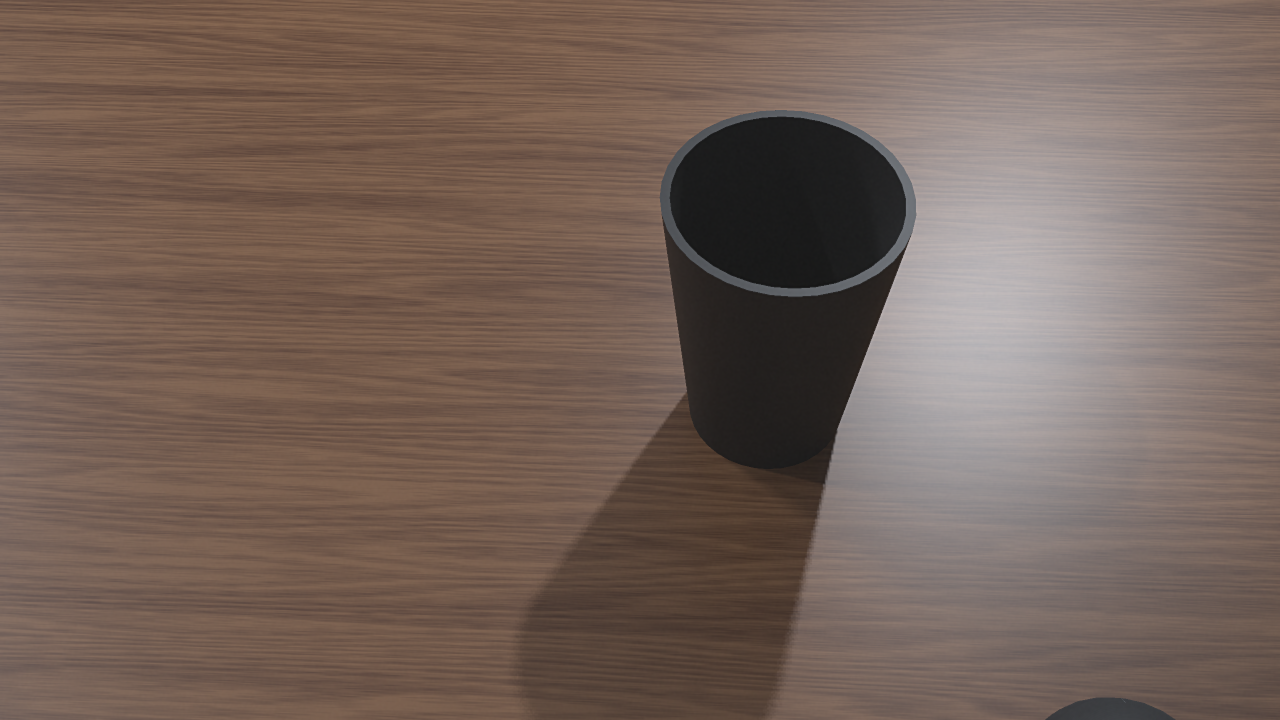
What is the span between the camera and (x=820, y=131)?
0.482 m

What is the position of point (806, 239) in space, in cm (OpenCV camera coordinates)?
(5.6, -4.1, 51.4)

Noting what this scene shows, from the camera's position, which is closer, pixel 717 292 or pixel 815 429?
pixel 717 292

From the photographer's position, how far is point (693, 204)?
0.487 metres

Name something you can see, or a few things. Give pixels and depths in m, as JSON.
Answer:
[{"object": "cup", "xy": [780, 234], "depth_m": 0.515}]

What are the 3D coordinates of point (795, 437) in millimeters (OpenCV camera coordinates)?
(52, 26, 509)

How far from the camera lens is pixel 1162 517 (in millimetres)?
514

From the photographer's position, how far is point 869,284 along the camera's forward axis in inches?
17.42

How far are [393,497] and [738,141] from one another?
16.8 cm

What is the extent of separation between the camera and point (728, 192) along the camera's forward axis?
0.497 meters

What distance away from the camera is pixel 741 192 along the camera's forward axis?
0.500 metres

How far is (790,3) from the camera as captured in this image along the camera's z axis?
67.8 centimetres

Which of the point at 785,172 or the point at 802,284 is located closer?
the point at 785,172

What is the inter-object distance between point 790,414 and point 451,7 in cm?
28.5

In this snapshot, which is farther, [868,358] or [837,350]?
[868,358]

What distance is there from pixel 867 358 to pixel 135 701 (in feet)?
0.903

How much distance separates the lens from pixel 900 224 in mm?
461

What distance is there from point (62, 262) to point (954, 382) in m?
0.340
